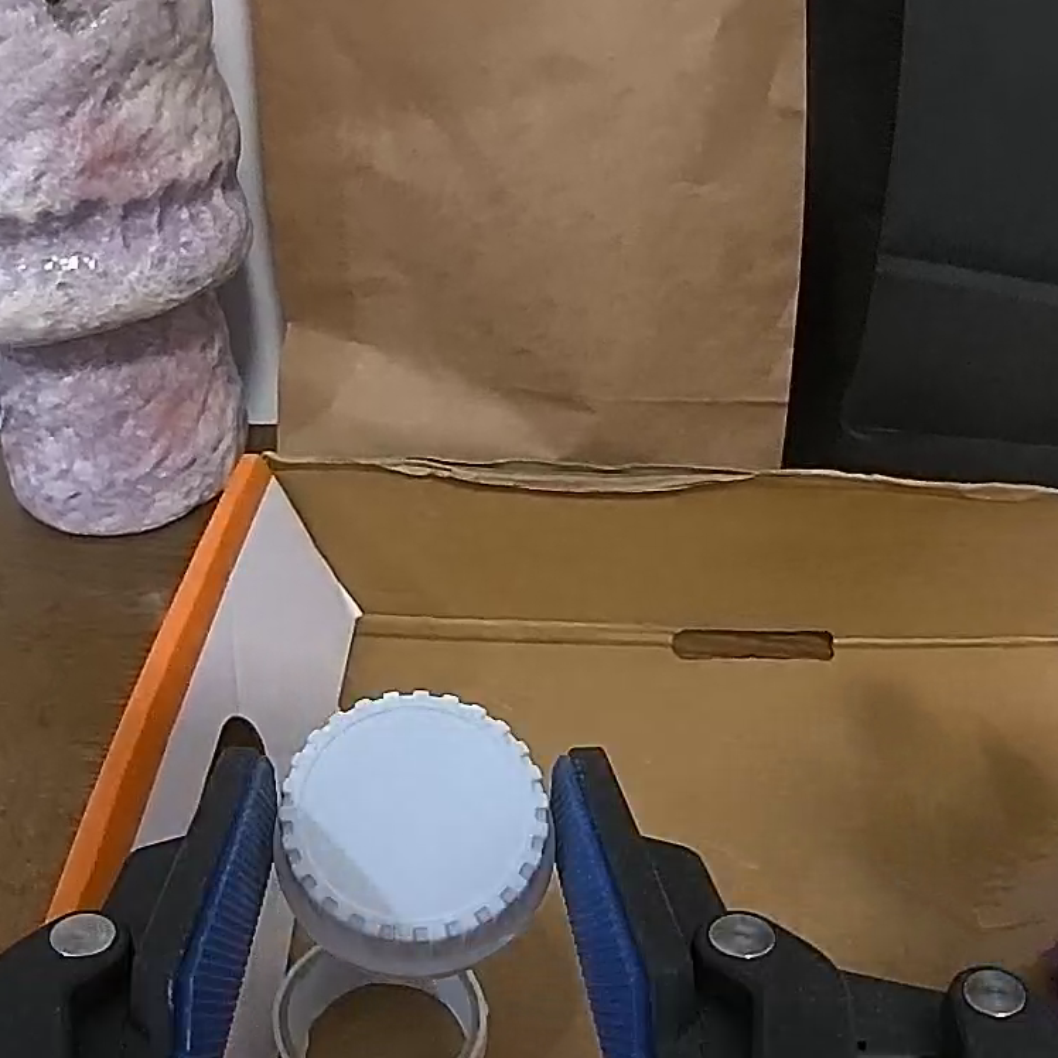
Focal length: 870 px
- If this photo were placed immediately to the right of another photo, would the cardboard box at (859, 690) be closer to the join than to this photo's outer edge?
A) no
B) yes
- A)
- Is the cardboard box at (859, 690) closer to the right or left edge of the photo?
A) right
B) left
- A)
